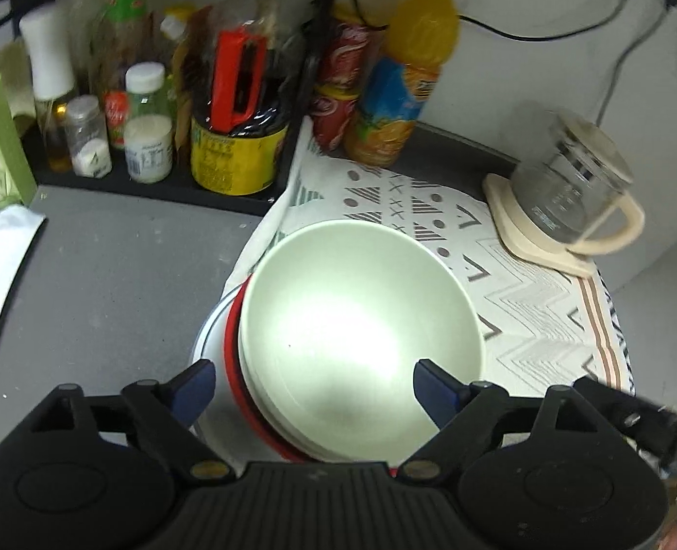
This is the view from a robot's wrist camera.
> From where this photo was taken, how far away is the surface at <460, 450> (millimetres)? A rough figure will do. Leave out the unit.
68
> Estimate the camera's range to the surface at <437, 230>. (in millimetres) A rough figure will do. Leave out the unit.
461
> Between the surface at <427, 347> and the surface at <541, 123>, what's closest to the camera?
surface at <427, 347>
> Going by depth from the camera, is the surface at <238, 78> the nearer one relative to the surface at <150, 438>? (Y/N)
N.
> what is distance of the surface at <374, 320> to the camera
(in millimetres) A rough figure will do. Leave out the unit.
266
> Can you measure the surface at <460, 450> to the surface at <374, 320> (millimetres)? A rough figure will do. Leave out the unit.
198
